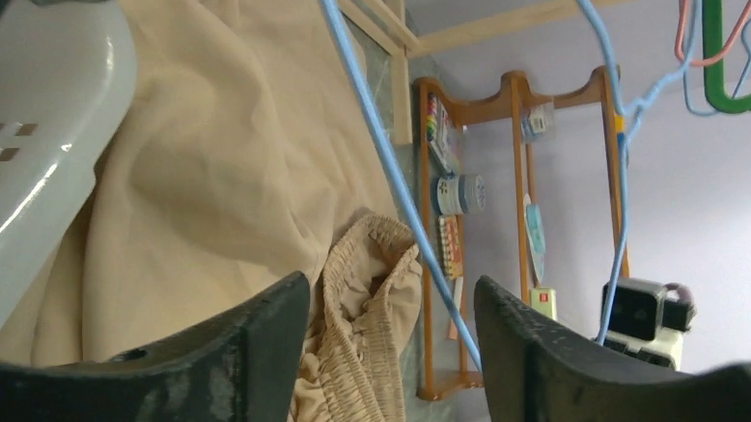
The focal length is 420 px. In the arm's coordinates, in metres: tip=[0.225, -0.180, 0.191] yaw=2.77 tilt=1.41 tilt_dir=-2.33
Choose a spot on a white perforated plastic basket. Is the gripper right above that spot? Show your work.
White perforated plastic basket: pixel (67, 44)
Spot straight below the gripper: (128, 295)
Error right in the picture ≈ -0.073 m
Error up in the picture ≈ 0.071 m
Picture right, in the arm's axes = (cos(yaw), sin(yaw)) = (cos(2.77), sin(2.77)) = (-0.932, 0.363)
Picture up, in the arm's axes = (-sin(yaw), cos(yaw)) = (-0.363, -0.932)
Move = error right × picture right + error up × picture up = -0.073 × (-0.932, 0.363) + 0.071 × (-0.363, -0.932) = (0.042, -0.093) m
New position = tip + move = (0.225, -0.180) + (0.042, -0.093) = (0.267, -0.273) m
Length of the move = √(0.042² + (-0.093)²) = 0.102 m
Lined up (within 0.02 m)? 0.102 ≥ 0.02, so no
